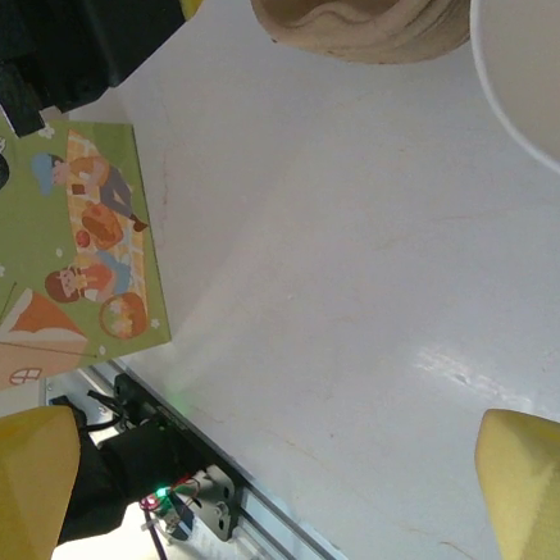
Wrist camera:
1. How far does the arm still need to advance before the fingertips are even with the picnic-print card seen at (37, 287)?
27.1 cm
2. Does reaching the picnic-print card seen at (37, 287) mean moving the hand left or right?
left
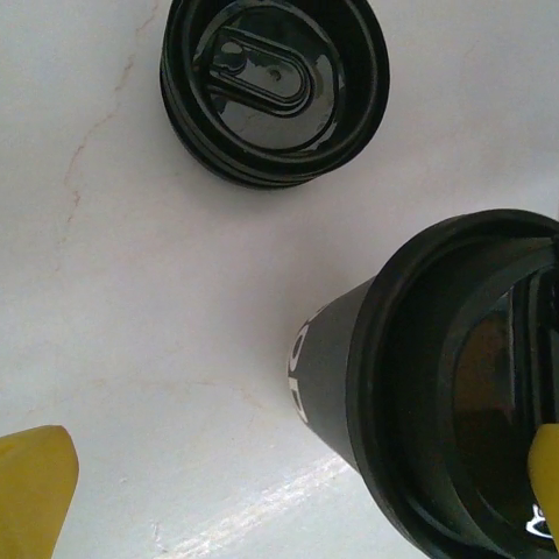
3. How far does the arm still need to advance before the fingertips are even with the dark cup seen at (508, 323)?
1.2 cm
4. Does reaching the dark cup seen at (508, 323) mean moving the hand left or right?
right
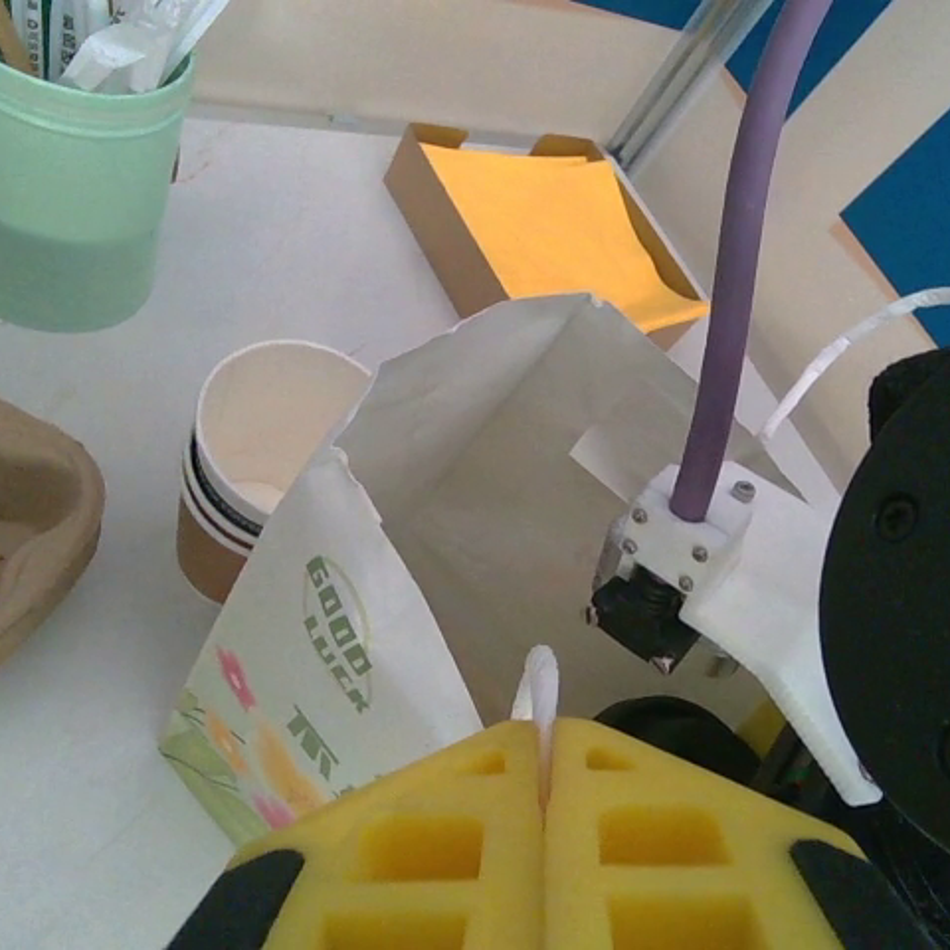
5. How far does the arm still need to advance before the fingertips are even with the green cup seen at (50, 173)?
29.8 cm
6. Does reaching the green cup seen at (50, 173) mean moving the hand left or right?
left
